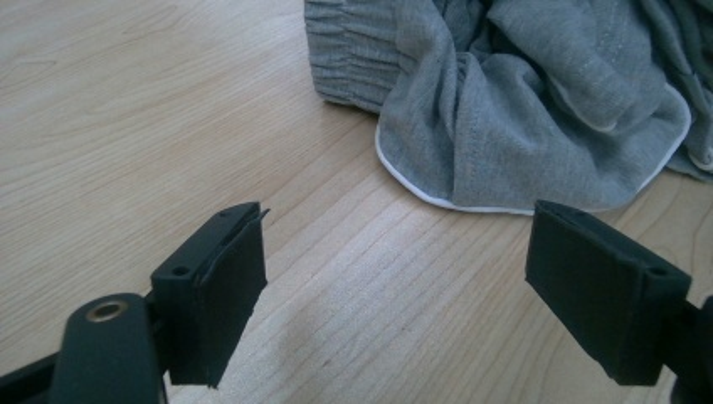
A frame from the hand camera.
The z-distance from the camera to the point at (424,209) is 15 centimetres.
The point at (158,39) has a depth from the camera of 21 centimetres.
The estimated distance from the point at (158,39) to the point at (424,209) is 18 centimetres.
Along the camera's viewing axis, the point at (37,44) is 21 centimetres out.
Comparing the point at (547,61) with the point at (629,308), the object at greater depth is the point at (547,61).
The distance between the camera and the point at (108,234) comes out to 15 centimetres.
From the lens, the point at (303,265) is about 14 centimetres away.
